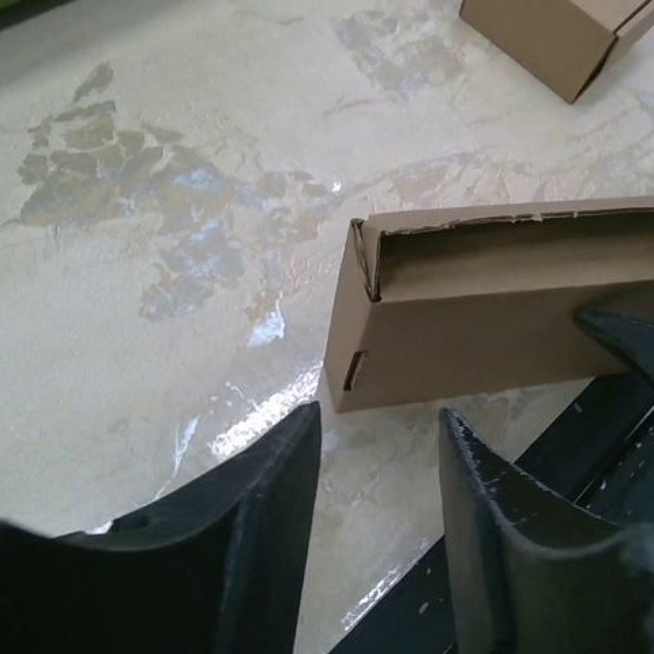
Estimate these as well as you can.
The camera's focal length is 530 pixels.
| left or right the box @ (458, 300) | Right. |
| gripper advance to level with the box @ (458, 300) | 39mm. |
